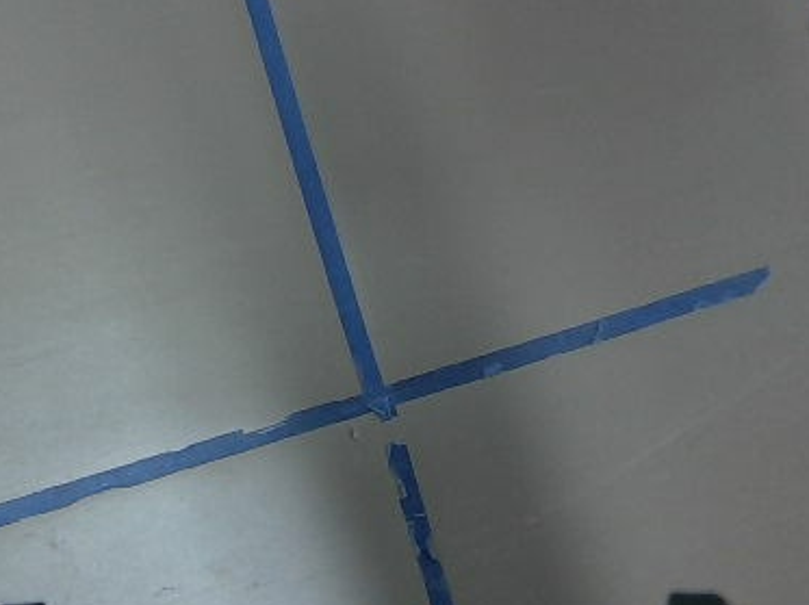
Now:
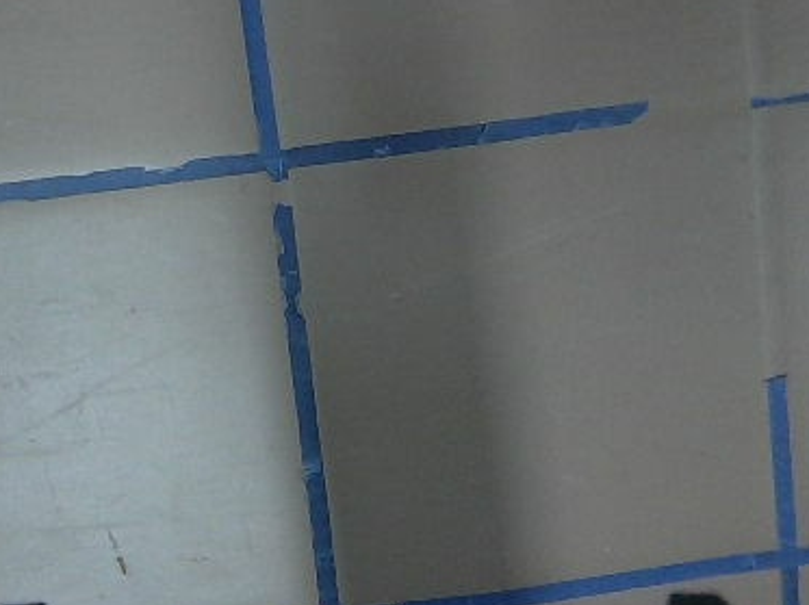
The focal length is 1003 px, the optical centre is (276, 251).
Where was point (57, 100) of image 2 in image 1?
[139, 376]
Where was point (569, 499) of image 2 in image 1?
out of view
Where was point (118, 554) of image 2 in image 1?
out of view
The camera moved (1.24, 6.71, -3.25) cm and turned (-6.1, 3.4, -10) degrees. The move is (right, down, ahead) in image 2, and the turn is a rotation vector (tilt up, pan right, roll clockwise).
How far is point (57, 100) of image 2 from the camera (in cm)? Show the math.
In image 1: (139, 376)
Lens distortion: small
Corrected for the turn = (139, 376) rotated by (6.1, -3.4, 10) degrees = (69, 239)
Parallax in y = 239 - 100 = 139 px
Pixels from centre = 239 - 251 = -12 px
Depth = (focal length * move down - pixels from centre * move ahead) / parallax = (1003 * 6.71 - (-12) * (-3.25)) / 139 = (6730.13 - 39) / 139 = 6691.13 / 139 = 48.1 cm
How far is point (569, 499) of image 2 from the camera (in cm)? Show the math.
In image 1: out of view, so can't triangulate
Depth by eye ~ 51.8 cm
